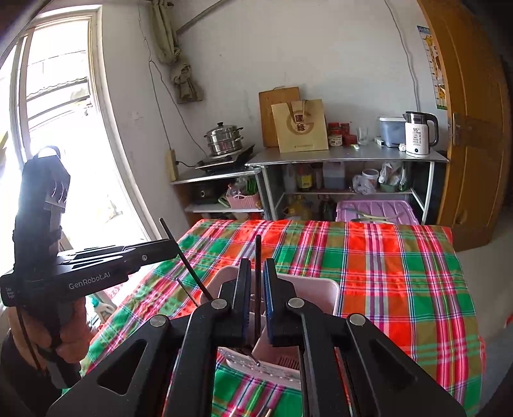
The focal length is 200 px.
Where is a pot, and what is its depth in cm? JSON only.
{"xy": [223, 139], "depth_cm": 125.4}
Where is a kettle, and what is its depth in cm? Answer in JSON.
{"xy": [412, 126], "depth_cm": 68.2}
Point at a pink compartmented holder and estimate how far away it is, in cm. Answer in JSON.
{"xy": [278, 367], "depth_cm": 14.5}
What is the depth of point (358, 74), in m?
0.954
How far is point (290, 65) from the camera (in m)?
1.100
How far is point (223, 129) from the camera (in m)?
1.229
